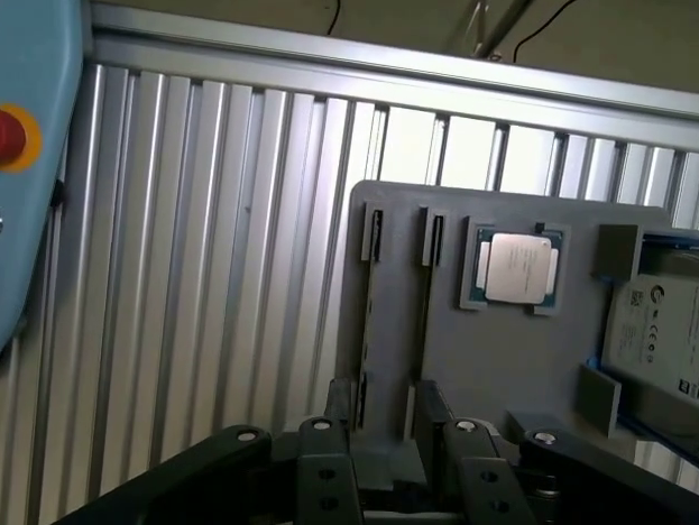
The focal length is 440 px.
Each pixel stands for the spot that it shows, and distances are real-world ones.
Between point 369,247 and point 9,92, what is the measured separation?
21.7 centimetres

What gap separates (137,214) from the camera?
11.39 inches

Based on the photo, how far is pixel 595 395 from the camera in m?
0.273

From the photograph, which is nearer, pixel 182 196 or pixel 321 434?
pixel 321 434

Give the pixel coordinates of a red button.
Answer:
(1, 137)

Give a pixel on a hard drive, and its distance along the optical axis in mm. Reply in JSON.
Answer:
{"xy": [662, 338], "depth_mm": 235}

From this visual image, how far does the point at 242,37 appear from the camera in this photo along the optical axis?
0.917ft

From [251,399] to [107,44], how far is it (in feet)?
0.821

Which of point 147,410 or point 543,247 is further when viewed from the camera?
point 147,410

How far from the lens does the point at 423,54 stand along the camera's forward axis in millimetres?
283

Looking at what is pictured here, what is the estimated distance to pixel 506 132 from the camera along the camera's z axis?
291 mm

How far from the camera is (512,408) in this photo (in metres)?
0.293

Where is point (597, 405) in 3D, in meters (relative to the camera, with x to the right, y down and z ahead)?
(0.152, 0.088, 0.269)

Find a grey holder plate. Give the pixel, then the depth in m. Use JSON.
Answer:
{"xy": [527, 361], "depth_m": 0.290}

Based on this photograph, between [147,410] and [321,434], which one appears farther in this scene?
[147,410]

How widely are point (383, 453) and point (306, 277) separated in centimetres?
12.8

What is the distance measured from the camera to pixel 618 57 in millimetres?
1151

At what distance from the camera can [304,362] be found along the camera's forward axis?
296mm

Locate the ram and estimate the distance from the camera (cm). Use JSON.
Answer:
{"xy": [371, 316], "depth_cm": 28.8}

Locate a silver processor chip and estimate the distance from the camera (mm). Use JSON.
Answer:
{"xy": [515, 269], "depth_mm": 272}

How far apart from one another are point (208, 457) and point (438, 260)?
0.640 ft

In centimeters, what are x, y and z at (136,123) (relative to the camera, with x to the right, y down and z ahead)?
(-14.0, -9.1, 28.7)
